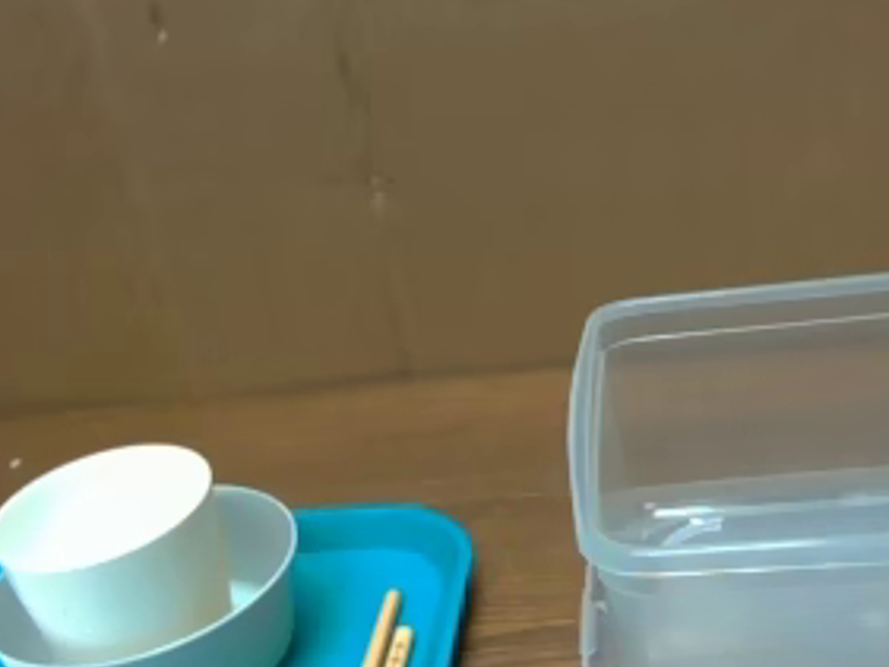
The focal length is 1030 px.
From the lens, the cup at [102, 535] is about 36 centimeters away.
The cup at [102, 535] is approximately 7 centimeters in width.
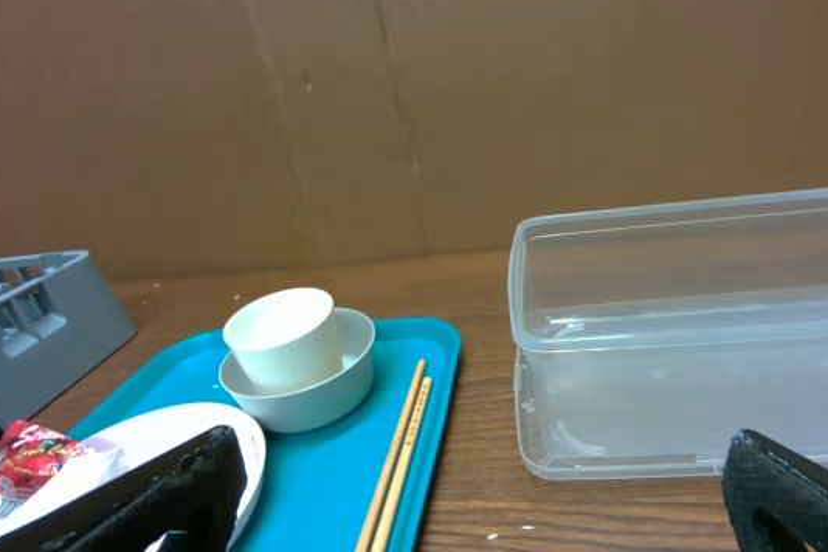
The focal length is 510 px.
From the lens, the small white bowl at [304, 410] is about 36 centimeters away.
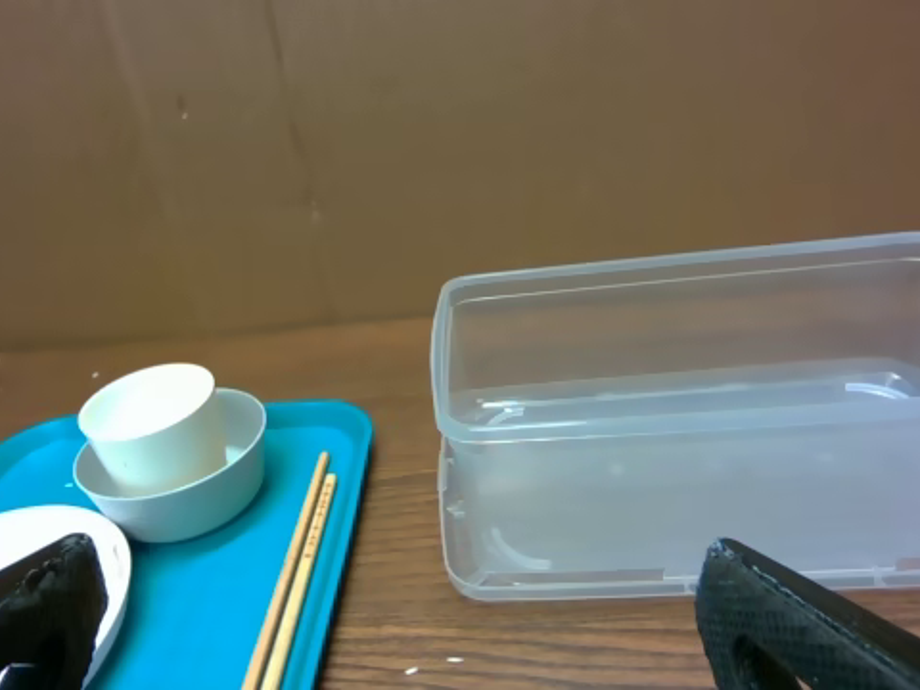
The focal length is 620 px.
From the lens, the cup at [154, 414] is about 37 centimeters away.
